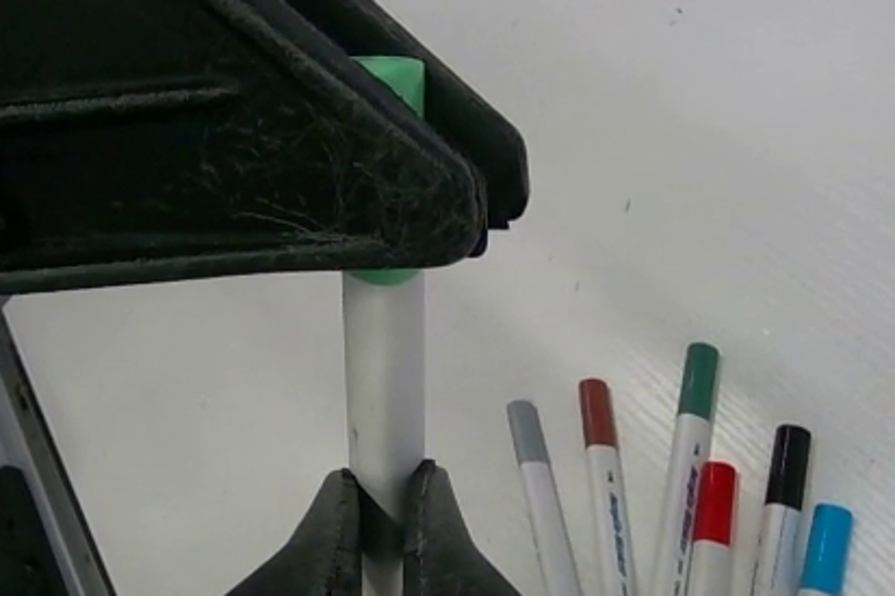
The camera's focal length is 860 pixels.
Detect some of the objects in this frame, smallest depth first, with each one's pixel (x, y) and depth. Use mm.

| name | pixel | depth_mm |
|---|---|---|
| green marker cap | [404, 74] | 115 |
| green marker cap | [696, 395] | 330 |

